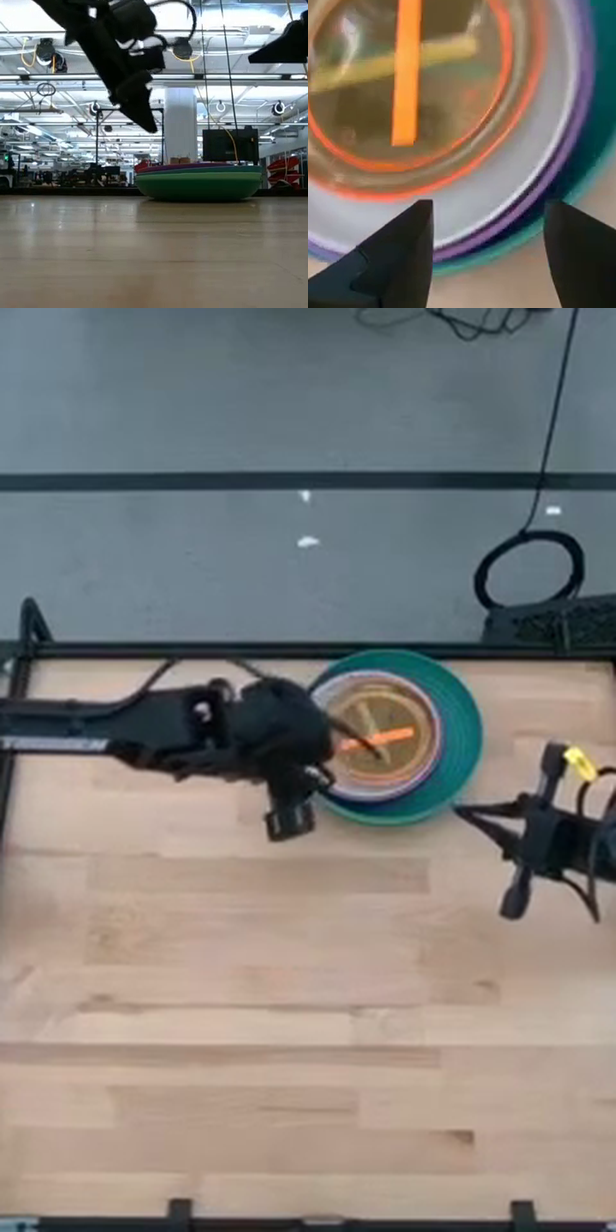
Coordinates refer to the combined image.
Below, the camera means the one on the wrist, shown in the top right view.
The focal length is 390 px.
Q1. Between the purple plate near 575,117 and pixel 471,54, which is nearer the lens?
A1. The purple plate near 575,117.

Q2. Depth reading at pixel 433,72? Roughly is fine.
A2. 20 centimetres.

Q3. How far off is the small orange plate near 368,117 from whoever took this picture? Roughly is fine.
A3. 20 centimetres.

